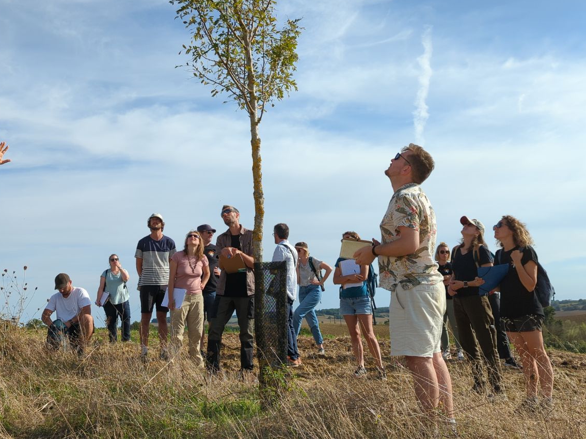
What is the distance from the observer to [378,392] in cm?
425

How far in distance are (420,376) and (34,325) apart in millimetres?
7534

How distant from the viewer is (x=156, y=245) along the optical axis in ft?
27.9

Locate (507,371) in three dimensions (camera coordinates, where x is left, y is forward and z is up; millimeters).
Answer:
(-2912, 8121, -2068)

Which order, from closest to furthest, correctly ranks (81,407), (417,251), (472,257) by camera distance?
(417,251) < (81,407) < (472,257)

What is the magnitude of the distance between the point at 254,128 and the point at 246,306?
246 cm

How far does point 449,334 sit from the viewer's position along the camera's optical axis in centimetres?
993

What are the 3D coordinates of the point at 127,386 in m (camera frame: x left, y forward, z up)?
(1.61, 5.62, -1.62)

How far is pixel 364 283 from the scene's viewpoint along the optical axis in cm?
775

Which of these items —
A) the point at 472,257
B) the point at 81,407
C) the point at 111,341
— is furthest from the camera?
the point at 111,341

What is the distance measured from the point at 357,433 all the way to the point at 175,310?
4334 millimetres

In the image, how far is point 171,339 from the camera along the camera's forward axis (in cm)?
748

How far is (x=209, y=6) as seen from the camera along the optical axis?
19.4 feet

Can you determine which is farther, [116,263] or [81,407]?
[116,263]

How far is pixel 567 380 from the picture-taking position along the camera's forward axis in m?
5.38

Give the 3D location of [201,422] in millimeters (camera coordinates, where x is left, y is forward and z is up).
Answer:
(742, 4731, -1652)

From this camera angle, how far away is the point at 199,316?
774cm

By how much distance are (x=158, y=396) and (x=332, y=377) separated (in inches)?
65.9

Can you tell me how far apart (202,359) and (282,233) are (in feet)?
6.33

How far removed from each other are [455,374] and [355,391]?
1771 millimetres

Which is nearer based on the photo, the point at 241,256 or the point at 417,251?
the point at 417,251

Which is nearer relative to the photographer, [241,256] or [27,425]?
[27,425]

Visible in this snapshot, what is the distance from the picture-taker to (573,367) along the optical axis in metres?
9.74
